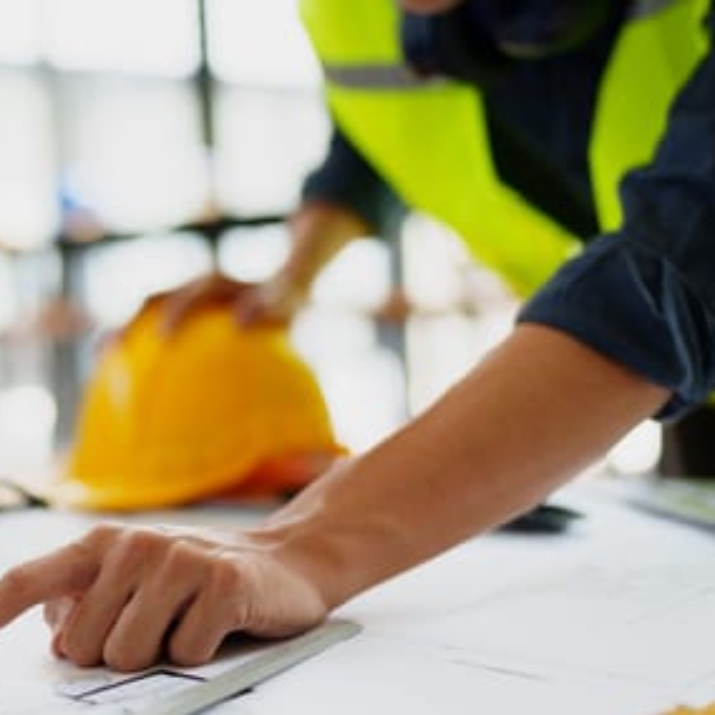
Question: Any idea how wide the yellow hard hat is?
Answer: 0.20 metres

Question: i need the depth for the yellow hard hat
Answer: 1.52 metres

